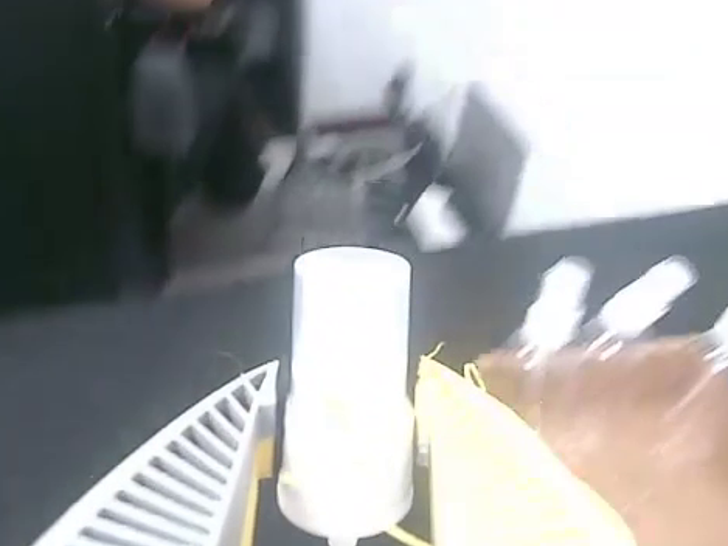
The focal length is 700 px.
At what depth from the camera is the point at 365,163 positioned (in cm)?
177.0

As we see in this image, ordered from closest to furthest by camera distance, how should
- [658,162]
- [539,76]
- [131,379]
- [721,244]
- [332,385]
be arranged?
[332,385] < [131,379] < [721,244] < [658,162] < [539,76]

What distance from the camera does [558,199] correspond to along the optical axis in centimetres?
130.0

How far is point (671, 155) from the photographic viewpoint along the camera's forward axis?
0.971m

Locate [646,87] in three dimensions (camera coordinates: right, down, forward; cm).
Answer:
(39.9, -26.2, 98.9)

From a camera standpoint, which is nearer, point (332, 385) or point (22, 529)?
point (332, 385)

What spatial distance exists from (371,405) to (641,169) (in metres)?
1.026

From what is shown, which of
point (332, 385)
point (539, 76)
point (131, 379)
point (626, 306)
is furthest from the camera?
point (539, 76)

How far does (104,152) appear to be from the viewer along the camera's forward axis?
700 mm

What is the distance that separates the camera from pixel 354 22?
1765mm

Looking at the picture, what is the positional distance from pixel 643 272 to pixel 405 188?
1137 millimetres

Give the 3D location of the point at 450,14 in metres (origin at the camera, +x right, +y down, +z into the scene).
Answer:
(0.192, -0.570, 1.541)

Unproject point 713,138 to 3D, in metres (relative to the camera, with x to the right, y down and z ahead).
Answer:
(0.443, -0.170, 0.889)

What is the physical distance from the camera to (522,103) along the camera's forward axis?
1.338m

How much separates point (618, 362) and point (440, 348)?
0.390 feet

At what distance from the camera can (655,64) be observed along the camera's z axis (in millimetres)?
960

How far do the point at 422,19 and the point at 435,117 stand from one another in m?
0.233

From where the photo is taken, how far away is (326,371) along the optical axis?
0.375 ft

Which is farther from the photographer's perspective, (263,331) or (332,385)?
(263,331)

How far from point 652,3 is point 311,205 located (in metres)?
0.894

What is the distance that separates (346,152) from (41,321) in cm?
138.4

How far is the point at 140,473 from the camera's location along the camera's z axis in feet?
0.308
